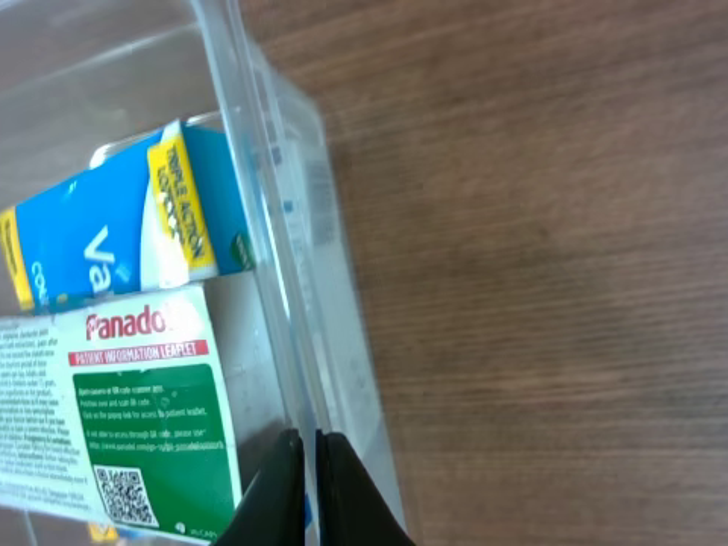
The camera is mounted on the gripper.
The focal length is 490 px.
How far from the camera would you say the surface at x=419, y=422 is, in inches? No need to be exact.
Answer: 8 in.
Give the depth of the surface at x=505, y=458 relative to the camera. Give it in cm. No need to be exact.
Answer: 20 cm.
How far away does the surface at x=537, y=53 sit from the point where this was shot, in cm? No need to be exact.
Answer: 17 cm.
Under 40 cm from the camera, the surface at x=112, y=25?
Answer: Yes.
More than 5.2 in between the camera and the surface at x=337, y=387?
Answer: Yes.
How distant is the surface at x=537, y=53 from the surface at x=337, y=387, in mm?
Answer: 136 mm.
